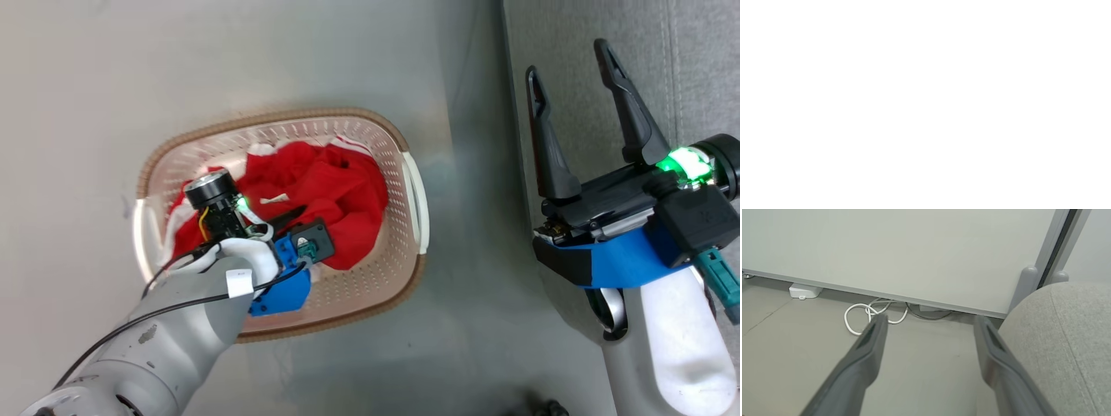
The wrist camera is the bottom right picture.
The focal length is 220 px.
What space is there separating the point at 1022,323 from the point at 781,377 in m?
0.56

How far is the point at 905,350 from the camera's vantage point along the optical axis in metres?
0.63

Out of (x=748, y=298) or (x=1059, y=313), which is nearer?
(x=1059, y=313)

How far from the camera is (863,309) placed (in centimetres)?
75.7

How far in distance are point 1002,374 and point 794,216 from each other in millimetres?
732

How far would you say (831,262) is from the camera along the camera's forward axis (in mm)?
677

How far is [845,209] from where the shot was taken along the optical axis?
22.41 inches

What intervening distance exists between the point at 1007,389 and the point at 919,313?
0.69 metres

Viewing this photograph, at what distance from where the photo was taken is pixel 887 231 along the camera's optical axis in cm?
58.1

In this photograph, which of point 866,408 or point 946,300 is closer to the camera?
point 866,408

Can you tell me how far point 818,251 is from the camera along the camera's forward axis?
66.4 cm

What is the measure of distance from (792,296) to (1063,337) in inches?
33.46

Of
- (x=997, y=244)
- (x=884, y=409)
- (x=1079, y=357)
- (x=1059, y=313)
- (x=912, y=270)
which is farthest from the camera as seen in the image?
(x=912, y=270)

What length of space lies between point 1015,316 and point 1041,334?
8.0 cm

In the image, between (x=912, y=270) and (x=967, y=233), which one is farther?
(x=912, y=270)

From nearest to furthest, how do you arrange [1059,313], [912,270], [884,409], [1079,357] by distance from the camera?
1. [1079,357]
2. [1059,313]
3. [884,409]
4. [912,270]

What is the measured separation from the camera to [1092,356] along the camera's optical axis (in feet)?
0.56

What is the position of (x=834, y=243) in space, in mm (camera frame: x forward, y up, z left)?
(636, 203, 270)

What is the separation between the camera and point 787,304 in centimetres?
74.9

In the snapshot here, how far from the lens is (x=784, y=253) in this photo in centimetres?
69.3

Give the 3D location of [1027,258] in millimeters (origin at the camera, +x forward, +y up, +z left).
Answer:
(548, 137, -258)

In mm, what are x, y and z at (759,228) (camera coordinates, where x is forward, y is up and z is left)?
(657, 259, 511)

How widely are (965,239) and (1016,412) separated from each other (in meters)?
0.54
